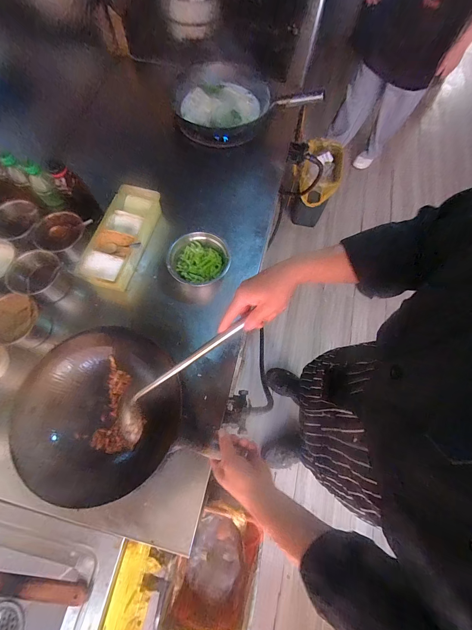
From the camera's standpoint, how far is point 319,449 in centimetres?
68.5

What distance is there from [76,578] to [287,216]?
175.9 cm

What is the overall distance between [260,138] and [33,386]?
104.0 centimetres

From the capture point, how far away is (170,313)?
753mm

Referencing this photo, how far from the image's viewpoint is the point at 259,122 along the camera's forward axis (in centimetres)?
94.2

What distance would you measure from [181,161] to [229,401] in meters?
0.807

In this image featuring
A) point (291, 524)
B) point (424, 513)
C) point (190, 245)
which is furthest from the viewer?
point (190, 245)

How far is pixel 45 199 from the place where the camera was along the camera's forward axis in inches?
28.98

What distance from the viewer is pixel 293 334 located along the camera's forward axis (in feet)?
4.791

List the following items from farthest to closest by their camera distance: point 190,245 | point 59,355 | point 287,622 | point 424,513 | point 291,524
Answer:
point 287,622 > point 190,245 > point 59,355 > point 291,524 > point 424,513

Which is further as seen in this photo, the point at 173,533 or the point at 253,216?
the point at 253,216

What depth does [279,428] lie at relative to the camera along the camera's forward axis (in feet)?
4.253

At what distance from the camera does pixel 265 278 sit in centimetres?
46.2

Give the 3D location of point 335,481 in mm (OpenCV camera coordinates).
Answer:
(216, 361, 602)

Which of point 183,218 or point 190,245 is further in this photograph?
point 183,218

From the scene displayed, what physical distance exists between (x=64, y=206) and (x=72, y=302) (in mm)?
260

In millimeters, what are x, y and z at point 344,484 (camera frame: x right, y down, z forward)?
(218, 339, 558)

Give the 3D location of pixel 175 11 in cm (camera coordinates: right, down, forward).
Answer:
(-21.2, -106.3, 97.5)

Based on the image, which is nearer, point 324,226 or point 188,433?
point 188,433

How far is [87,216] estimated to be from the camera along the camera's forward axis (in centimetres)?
78.8

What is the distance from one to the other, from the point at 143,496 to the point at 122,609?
44.1cm

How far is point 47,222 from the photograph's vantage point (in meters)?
0.763

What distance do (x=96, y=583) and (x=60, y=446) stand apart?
0.310 metres
